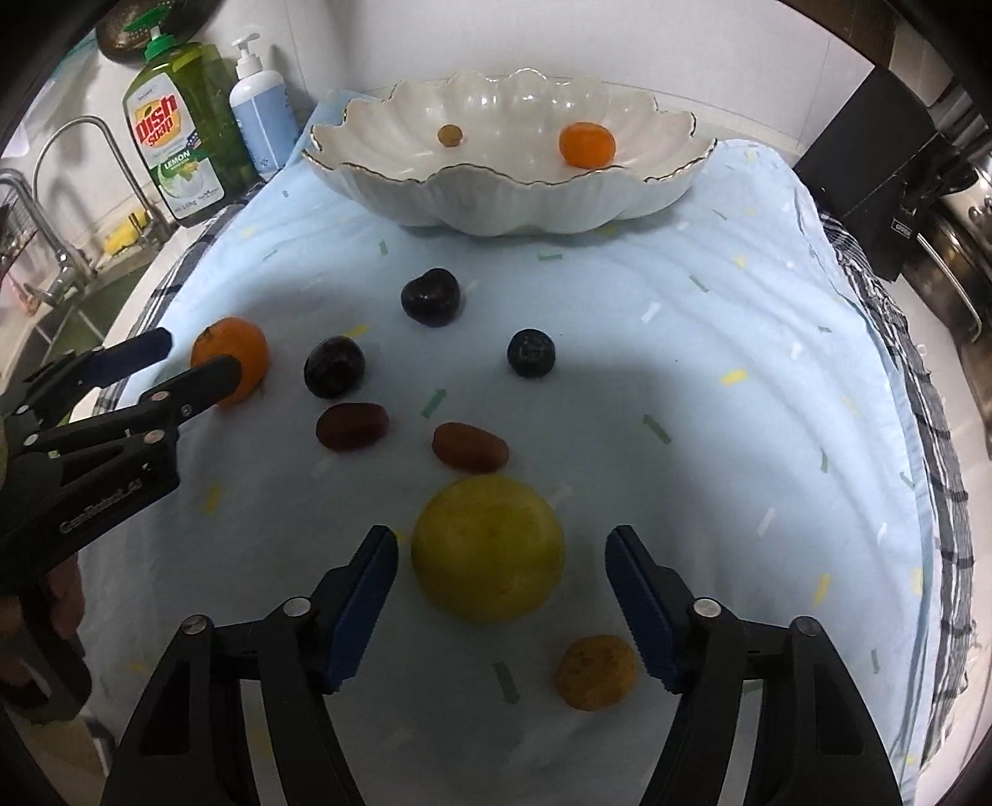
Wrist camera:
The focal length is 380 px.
- Please report the distance between the lens and the yellow fruit @ (x=488, y=547). Report lengths in centimetres. A rough figure will do. Write numbers in words.
- Nine centimetres.
- What is the depth value of the small brownish grape @ (x=450, y=135) (centimetres)? A rough figure will do. Write numbers in words.
- Twenty-seven centimetres.
- the yellow fruit @ (x=488, y=547) how wide
Report lengths in centimetres. A rough figure will do. Write numbers in words.
- Four centimetres.
- Which is the more distant of the mandarin @ (x=245, y=341) and the small orange fruit @ (x=586, y=144)?
- The small orange fruit.
- What is the distance between the camera and the small brown-yellow fruit @ (x=597, y=671) (centimetres)? A rough figure will do. Write numbers in words.
- Ten centimetres.
- What is the distance between the camera and the white scalloped bowl @ (x=496, y=199) (centimetres)? A rough figure will do. Write numbers in words.
- Fifteen centimetres.
